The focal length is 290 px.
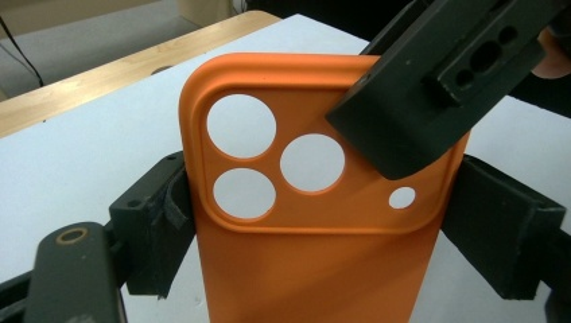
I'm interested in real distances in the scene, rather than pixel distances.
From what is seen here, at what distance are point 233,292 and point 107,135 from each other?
0.253 m

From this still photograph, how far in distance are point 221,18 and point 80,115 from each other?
174.4 cm

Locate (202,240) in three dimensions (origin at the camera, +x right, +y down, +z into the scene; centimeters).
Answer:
(-2.5, 2.4, 8.9)

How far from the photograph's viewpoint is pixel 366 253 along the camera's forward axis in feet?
0.298

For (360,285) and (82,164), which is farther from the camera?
(82,164)

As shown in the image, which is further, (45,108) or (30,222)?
(45,108)

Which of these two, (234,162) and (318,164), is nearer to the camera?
(234,162)

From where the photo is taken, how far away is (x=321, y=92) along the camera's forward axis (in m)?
0.070

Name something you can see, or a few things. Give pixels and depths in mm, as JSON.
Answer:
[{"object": "case", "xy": [303, 269], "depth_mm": 93}]

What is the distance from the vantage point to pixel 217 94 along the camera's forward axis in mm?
70

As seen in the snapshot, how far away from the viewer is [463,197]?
0.081 m

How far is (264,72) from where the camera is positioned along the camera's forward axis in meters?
0.069

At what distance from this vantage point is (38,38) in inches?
70.12

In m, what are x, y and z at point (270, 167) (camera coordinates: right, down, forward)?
(-0.004, 0.002, 0.079)

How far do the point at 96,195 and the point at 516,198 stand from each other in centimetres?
26.9

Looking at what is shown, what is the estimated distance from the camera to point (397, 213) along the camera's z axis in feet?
0.278

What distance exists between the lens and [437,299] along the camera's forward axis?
0.194m

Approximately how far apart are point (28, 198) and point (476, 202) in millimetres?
299
